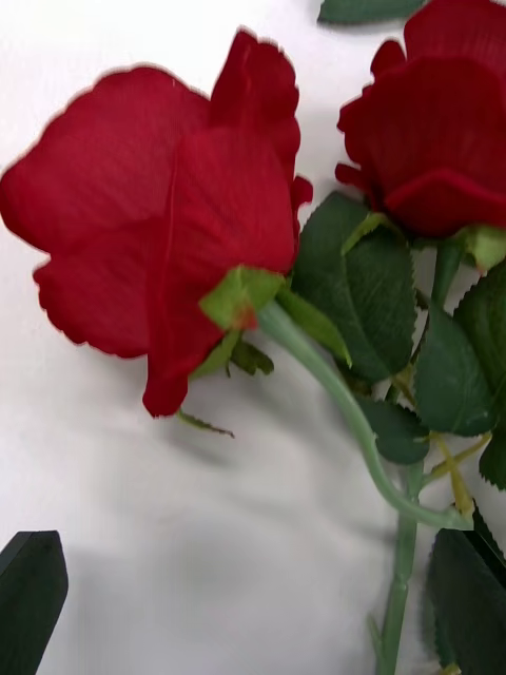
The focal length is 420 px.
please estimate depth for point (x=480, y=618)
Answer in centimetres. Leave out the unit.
8.2

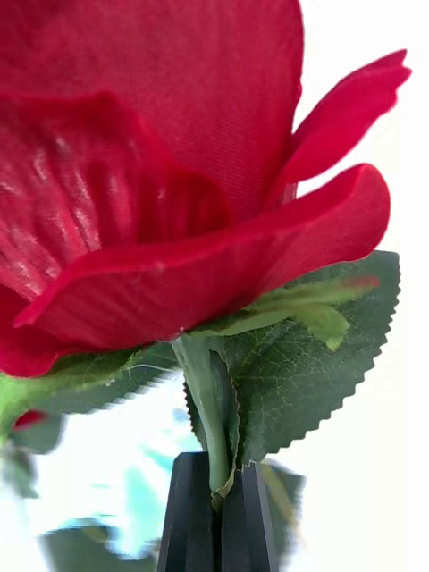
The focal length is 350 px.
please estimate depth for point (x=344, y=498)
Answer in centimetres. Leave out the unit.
21.9

